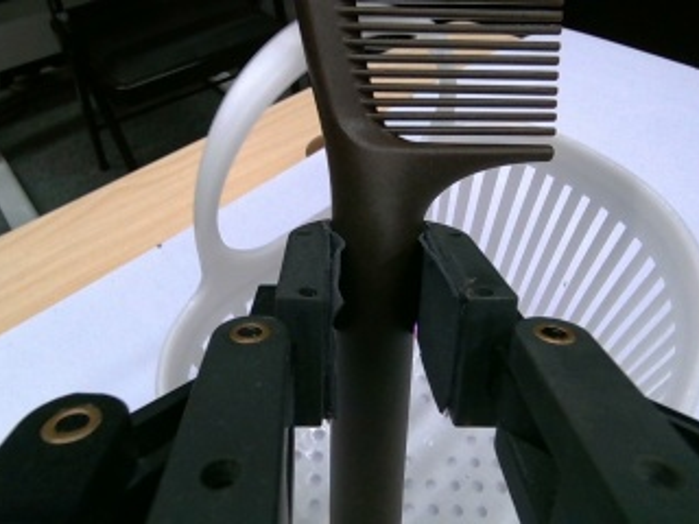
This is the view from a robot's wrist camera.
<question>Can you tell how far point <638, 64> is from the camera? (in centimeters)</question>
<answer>approximately 38.2cm</answer>
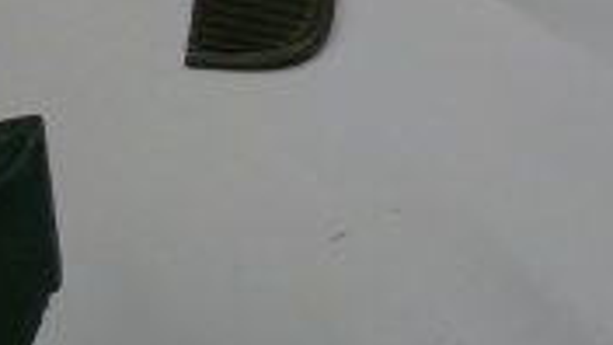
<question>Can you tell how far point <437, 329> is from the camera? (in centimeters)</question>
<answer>approximately 18.3cm</answer>
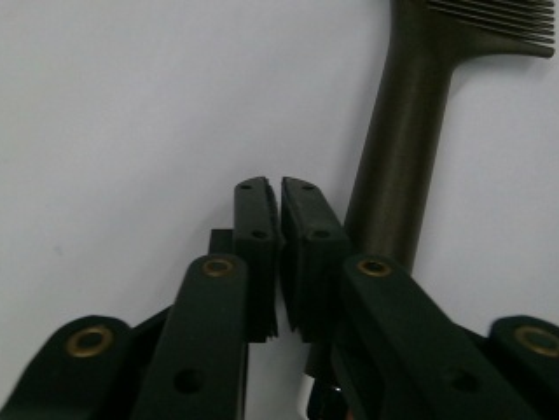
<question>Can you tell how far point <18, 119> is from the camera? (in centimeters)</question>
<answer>approximately 12.8cm</answer>
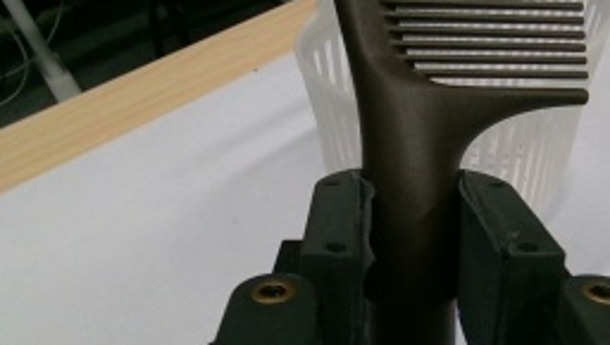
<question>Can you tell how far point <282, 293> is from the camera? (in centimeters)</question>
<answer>approximately 7.4cm</answer>
